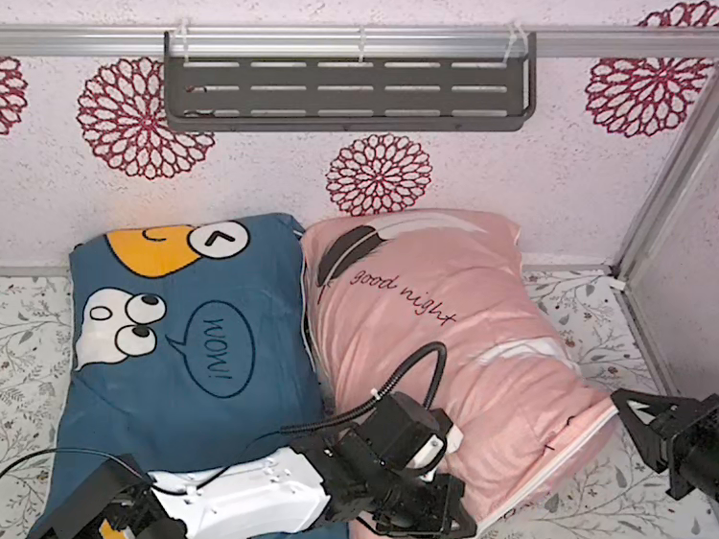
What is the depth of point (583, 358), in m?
1.12
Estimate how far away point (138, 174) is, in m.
1.14
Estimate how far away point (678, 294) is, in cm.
118.1
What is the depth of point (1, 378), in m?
1.10
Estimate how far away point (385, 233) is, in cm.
110.8
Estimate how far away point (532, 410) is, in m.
0.80
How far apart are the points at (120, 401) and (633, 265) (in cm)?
91.2
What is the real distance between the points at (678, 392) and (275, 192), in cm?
72.1
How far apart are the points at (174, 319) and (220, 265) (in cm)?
12.2
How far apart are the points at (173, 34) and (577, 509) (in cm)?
82.6
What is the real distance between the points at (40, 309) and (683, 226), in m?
1.05
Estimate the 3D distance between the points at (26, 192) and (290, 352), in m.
0.51
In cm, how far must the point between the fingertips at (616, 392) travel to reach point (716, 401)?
11.0
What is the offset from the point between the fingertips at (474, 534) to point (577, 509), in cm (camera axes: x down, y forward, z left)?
0.4, 13.7, -18.1
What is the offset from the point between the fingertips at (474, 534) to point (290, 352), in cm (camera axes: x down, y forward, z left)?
-20.6, 20.2, 20.2
